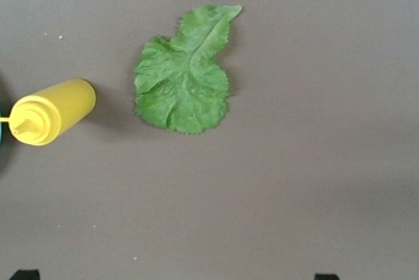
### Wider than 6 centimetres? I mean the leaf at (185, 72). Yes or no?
Yes

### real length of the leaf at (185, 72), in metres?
About 0.145 metres

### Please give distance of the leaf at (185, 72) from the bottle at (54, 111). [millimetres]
About 169 millimetres

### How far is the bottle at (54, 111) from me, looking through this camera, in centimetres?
About 42.9 centimetres

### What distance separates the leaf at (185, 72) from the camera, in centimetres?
About 54.4 centimetres

